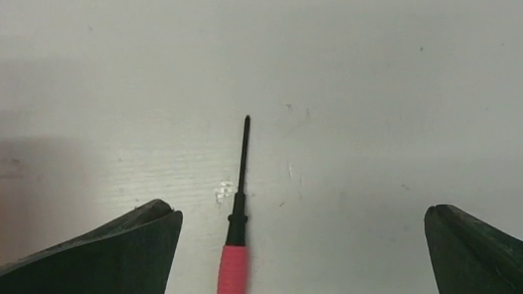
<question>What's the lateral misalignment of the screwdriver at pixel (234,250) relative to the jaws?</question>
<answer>Left: 5.5 cm.</answer>
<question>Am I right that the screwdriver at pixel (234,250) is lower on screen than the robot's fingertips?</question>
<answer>Yes.</answer>
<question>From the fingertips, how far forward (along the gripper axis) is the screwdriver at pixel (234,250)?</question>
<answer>Approx. 7.7 cm.</answer>
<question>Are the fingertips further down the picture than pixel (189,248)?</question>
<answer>No.</answer>
